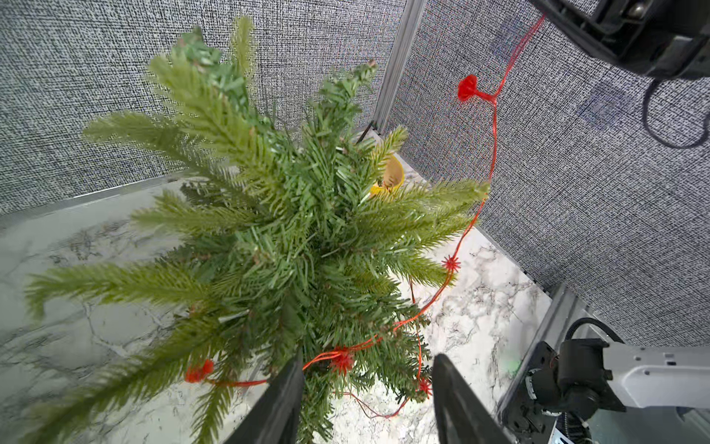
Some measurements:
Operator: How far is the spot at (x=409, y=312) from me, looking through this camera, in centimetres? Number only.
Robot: 22.5
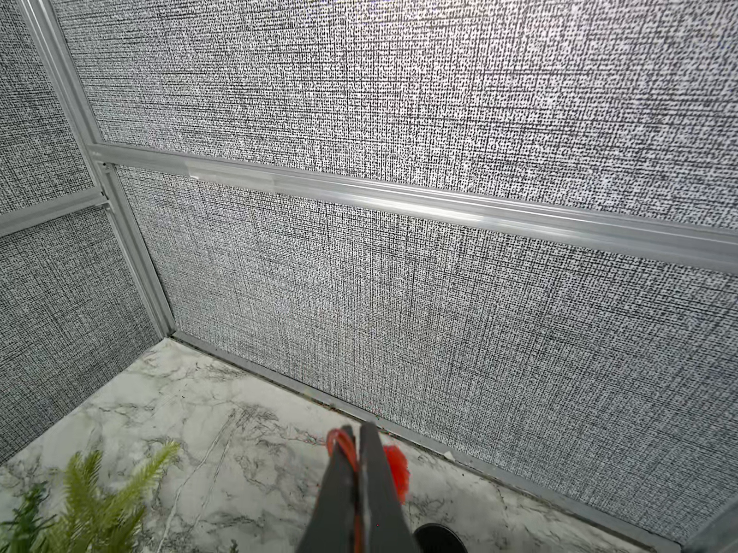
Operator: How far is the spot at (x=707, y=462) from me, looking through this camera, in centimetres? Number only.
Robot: 40.7
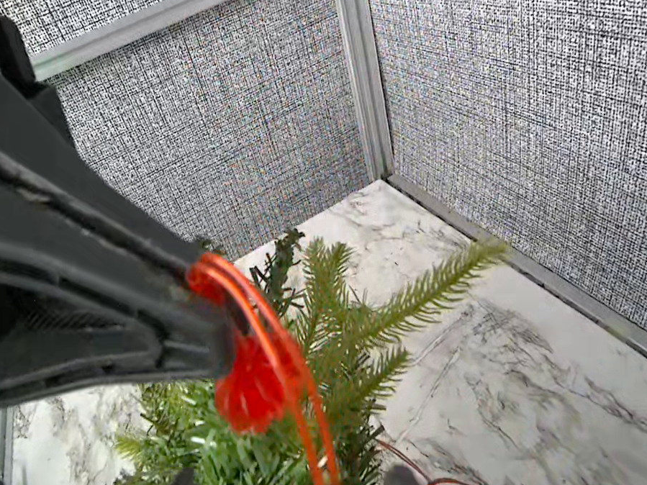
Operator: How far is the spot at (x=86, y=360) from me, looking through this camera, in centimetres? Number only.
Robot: 9.3
